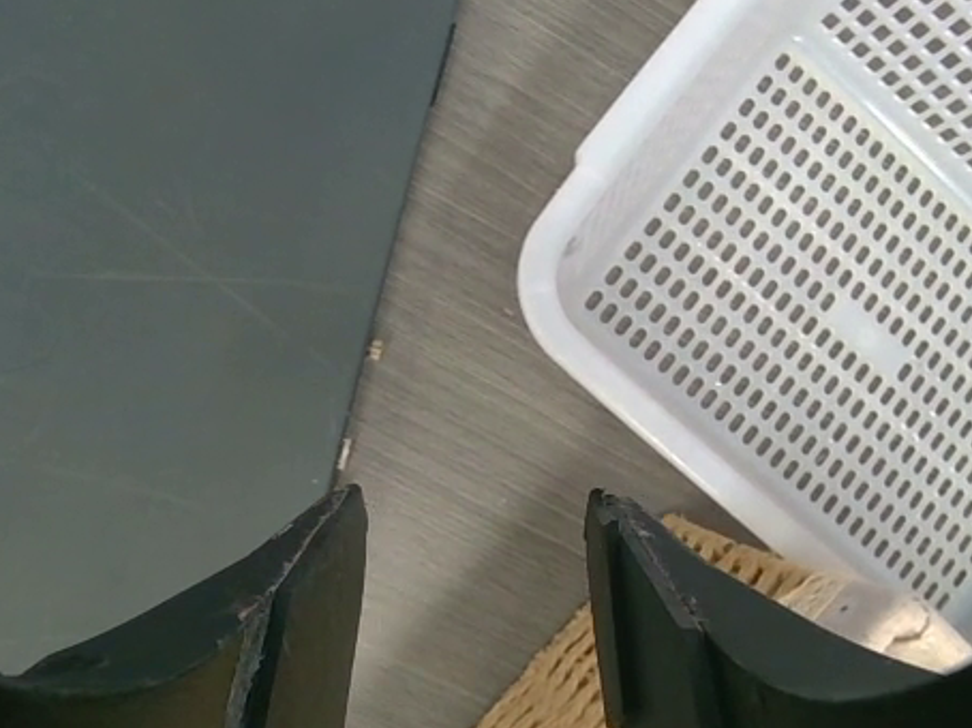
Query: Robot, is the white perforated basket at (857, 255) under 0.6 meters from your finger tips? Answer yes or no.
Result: yes
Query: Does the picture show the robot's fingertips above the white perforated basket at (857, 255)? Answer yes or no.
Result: no
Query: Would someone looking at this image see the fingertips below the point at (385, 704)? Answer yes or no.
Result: no
